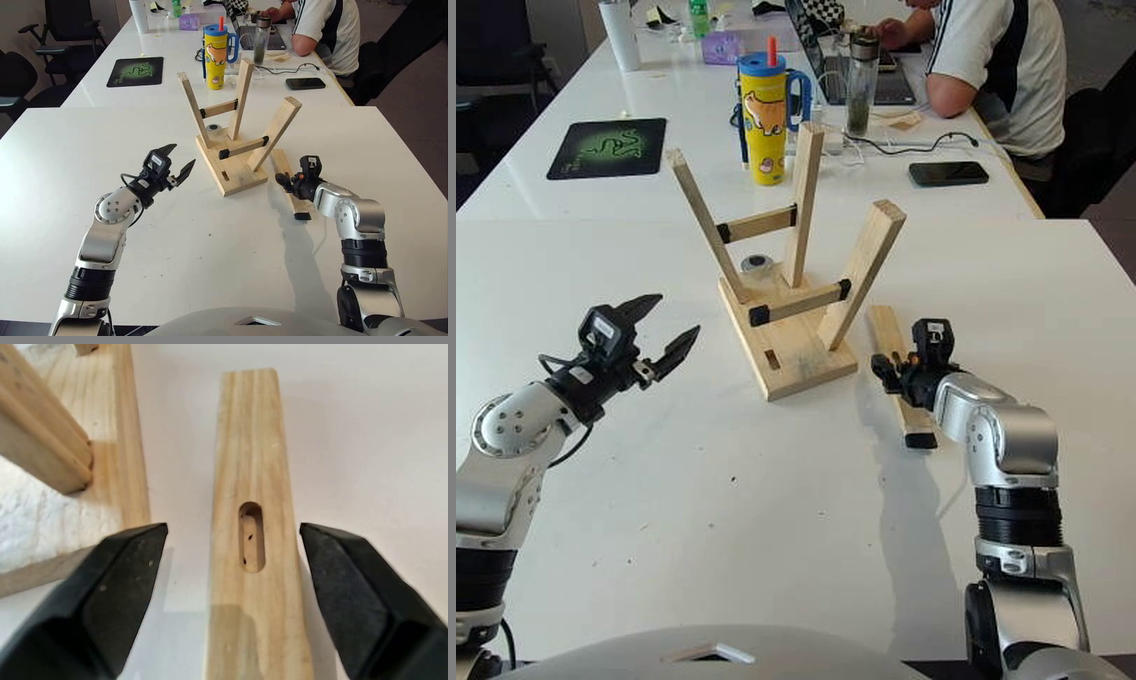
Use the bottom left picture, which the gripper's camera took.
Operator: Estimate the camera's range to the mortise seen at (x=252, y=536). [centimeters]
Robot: About 9.8 centimeters
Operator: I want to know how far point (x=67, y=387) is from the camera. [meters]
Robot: About 0.148 meters
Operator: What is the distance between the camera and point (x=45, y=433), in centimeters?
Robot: About 8.4 centimeters
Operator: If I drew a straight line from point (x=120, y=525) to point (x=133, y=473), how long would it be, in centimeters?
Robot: About 4.0 centimeters
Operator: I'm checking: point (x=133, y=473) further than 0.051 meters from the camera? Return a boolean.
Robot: True
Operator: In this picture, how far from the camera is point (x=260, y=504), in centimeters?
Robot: About 9.9 centimeters
